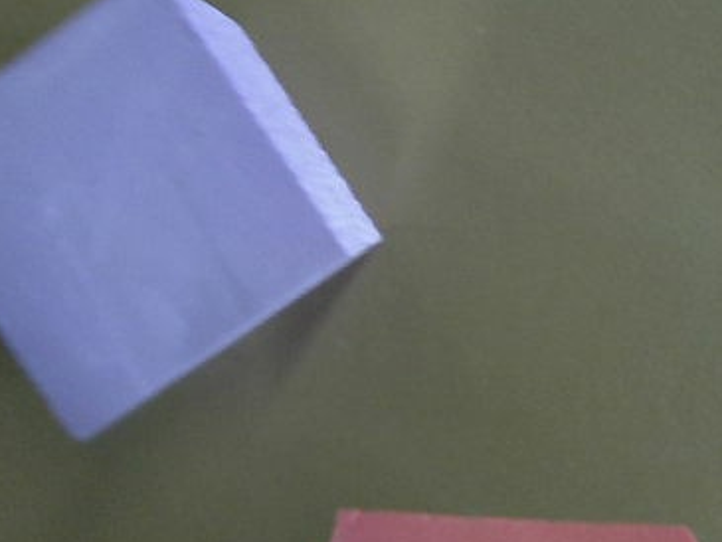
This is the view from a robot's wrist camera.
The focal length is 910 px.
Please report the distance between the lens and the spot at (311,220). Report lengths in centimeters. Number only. 14.8
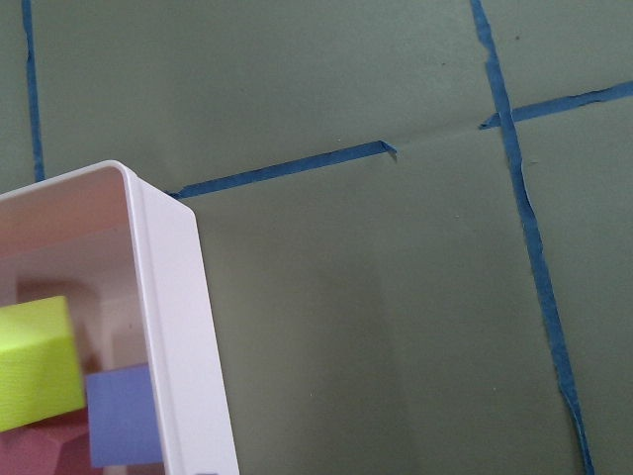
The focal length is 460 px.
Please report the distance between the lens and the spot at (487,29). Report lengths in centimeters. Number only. 34.7
